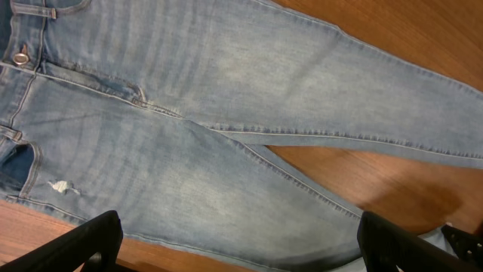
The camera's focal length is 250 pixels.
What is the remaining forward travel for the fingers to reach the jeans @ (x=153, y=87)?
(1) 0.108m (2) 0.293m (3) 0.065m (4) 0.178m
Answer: (2) 0.293m
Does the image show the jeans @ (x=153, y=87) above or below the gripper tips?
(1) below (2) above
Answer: (2) above
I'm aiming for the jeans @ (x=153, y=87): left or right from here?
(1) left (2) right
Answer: (1) left
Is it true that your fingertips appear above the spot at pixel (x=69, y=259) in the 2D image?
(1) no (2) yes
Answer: (2) yes
